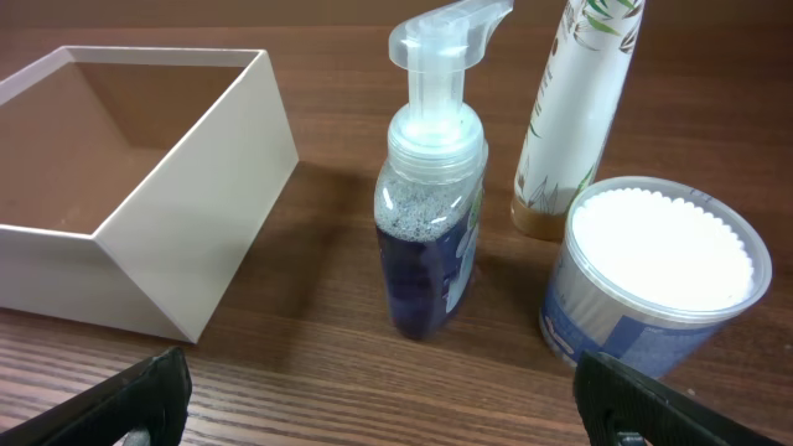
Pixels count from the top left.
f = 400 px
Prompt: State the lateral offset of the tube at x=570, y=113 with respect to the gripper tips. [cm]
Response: right by 9.3

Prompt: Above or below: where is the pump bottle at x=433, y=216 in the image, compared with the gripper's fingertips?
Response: above

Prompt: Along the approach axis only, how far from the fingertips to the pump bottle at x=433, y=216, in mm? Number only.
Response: 83

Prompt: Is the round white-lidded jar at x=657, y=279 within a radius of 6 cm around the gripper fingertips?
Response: no

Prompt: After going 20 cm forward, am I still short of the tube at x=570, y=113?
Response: no

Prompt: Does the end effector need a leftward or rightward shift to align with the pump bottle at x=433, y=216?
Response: right

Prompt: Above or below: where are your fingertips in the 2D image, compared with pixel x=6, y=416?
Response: above

